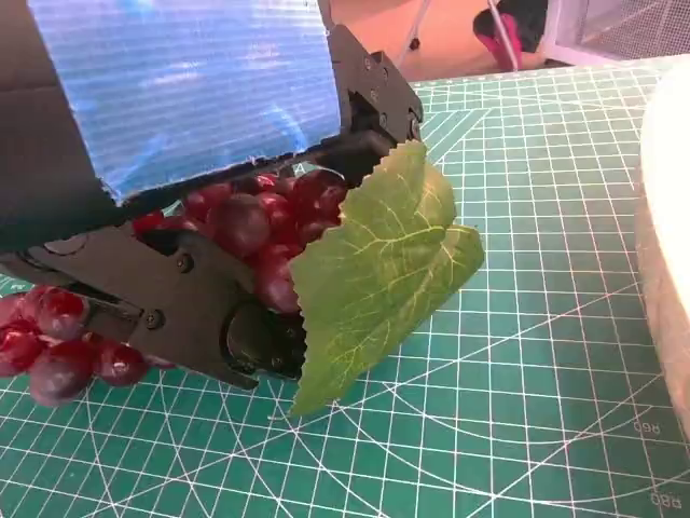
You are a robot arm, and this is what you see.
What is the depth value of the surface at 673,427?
Close to 0.111 m.
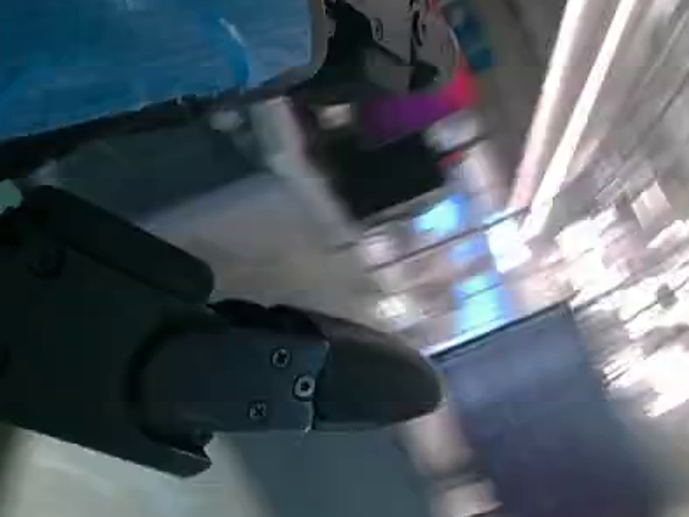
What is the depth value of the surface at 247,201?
Close to 2.110 m.
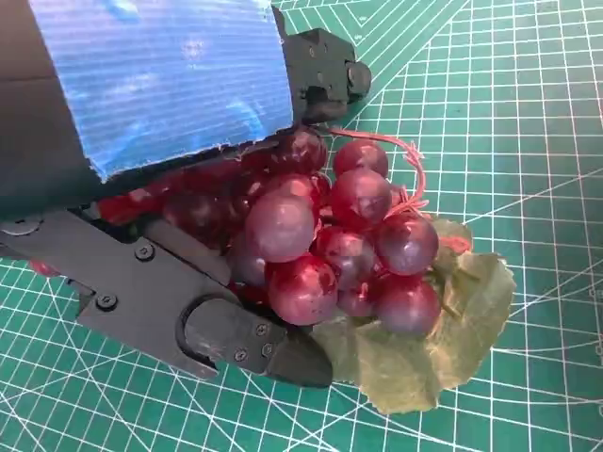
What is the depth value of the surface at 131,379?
Close to 0.144 m.
